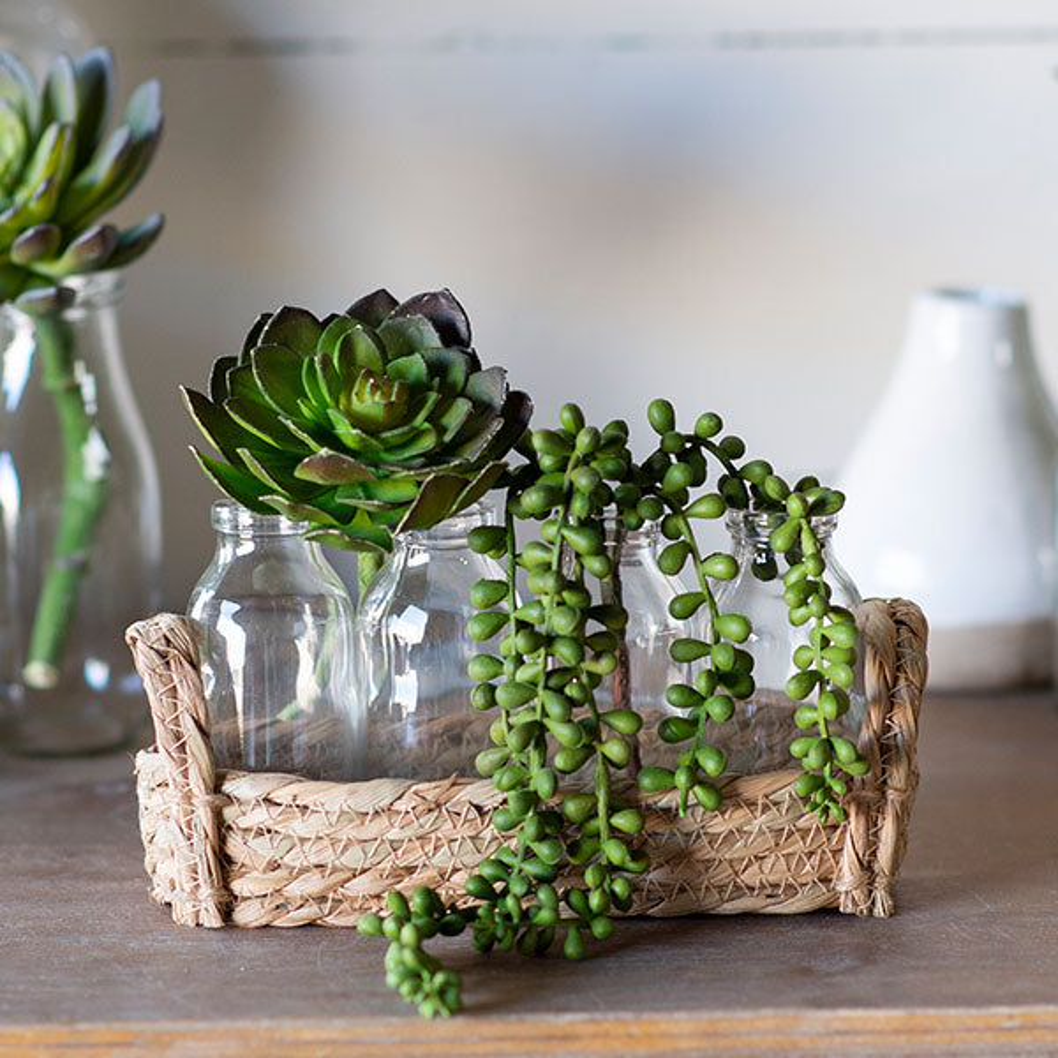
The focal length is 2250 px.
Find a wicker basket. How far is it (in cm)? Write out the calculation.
Location: (454, 833)
Endpoints: (143, 826), (905, 812)
Size in pixels = √((905 − 143)² + (826 − 812)²) = 762 px
Actual size ≈ 23.1 cm
Depth = focal length × actual size ÷ size in pixels = 2250 × 23.1 ÷ 762 = 68.2 cm
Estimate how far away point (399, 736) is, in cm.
69.9
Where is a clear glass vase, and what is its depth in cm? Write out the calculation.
Location: (275, 649)
Endpoints: (244, 508), (304, 776)
Size in pixels = √((304 − 244)² + (776 − 508)²) = 275 px
Actual size ≈ 8.6 cm
Depth = focal length × actual size ÷ size in pixels = 2250 × 8.6 ÷ 275 = 70.4 cm
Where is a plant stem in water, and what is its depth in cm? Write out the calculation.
Location: (73, 499)
Endpoints: (52, 686), (69, 327)
Size in pixels = √((69 − 52)² + (686 − 327)²) = 359 px
Actual size ≈ 14.4 cm
Depth = focal length × actual size ÷ size in pixels = 2250 × 14.4 ÷ 359 = 90.3 cm
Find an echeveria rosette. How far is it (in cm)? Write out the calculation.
Location: (360, 420)
Endpoints: (201, 427), (529, 409)
Size in pixels = √((529 − 201)² + (427 − 409)²) = 328 px
Actual size ≈ 9.8 cm
Depth = focal length × actual size ÷ size in pixels = 2250 × 9.8 ÷ 328 = 67.2 cm
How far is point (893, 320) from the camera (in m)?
1.091
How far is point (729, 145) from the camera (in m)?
1.056
